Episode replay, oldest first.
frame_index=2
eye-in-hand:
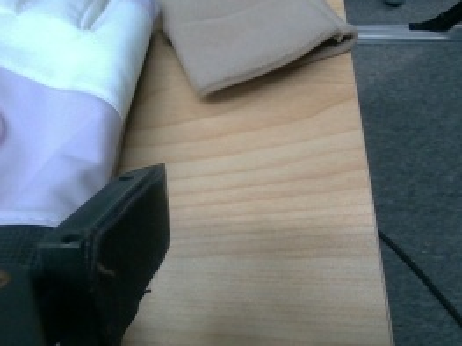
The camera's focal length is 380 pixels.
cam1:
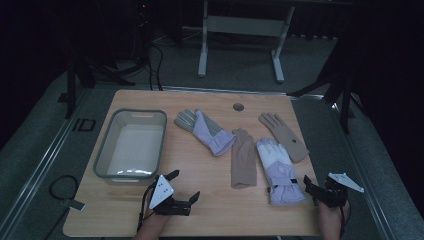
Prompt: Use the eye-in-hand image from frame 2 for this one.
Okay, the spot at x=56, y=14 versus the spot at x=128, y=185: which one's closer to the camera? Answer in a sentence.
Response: Between the spot at x=56, y=14 and the spot at x=128, y=185, the one that comes first in depth is the spot at x=128, y=185.

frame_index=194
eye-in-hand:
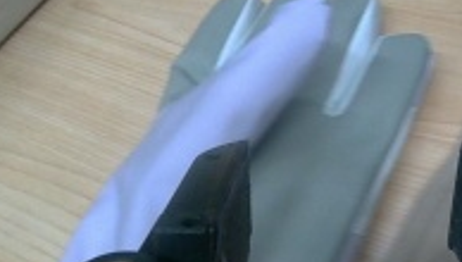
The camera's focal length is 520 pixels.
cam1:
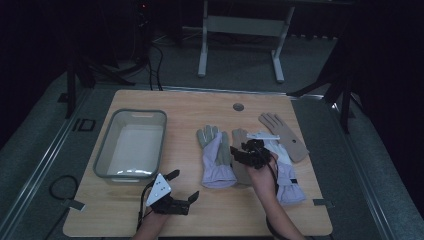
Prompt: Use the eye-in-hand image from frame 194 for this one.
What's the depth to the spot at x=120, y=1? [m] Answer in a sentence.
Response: The image puts the spot at x=120, y=1 at a depth of 0.321m.

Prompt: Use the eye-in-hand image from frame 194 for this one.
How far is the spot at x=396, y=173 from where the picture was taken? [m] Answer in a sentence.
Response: Relative to the camera, the spot at x=396, y=173 sits at a depth of 0.205m.

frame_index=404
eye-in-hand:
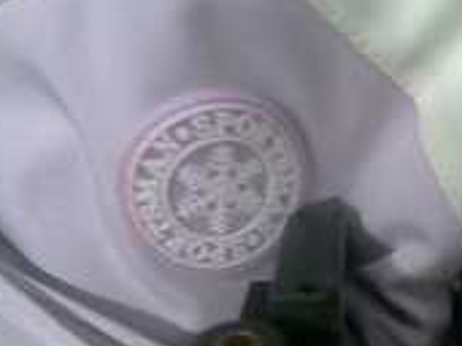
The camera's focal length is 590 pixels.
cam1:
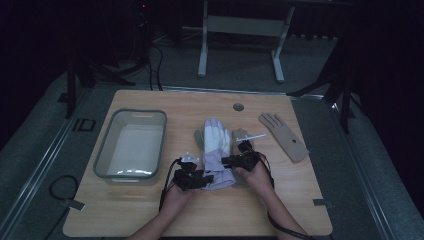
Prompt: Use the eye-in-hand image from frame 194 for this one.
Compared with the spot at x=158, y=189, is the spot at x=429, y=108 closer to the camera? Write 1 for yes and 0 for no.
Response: 0

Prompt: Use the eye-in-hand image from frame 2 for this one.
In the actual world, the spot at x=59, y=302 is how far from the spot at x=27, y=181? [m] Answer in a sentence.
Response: Going straight from the spot at x=59, y=302 to the spot at x=27, y=181 covers 0.070m.

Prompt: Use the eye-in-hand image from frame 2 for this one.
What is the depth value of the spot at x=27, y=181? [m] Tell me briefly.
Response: The camera is separated from the spot at x=27, y=181 by 0.126m.

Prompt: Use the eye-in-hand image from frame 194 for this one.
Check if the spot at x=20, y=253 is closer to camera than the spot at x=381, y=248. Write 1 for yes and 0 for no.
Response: 0

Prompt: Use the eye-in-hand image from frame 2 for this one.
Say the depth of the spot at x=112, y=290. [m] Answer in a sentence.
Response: The camera sees the spot at x=112, y=290 at a depth of 0.072m.

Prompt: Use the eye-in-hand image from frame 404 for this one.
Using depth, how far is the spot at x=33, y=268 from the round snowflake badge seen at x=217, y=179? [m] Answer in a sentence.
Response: Measured in 3D, the distance from the spot at x=33, y=268 to the round snowflake badge seen at x=217, y=179 is 0.034m.

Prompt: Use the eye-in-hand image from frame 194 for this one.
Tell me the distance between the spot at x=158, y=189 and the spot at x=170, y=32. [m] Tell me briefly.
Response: The spot at x=158, y=189 and the spot at x=170, y=32 are 0.144m apart.

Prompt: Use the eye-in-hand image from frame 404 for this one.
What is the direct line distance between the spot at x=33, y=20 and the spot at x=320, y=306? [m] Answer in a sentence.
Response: As the crow flies, the spot at x=33, y=20 to the spot at x=320, y=306 is 0.060m.

